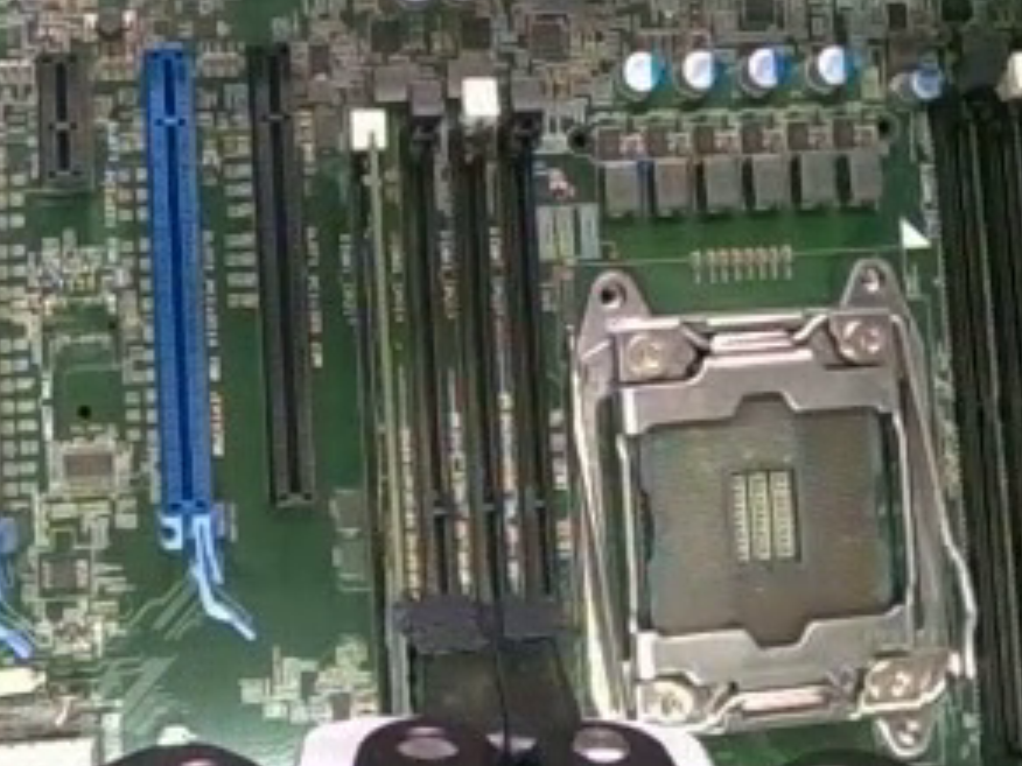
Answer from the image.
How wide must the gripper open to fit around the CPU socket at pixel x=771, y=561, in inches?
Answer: approximately 3.1 in
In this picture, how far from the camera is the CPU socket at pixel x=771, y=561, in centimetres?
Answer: approximately 28.2 cm
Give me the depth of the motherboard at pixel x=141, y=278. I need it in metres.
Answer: approximately 0.275 m
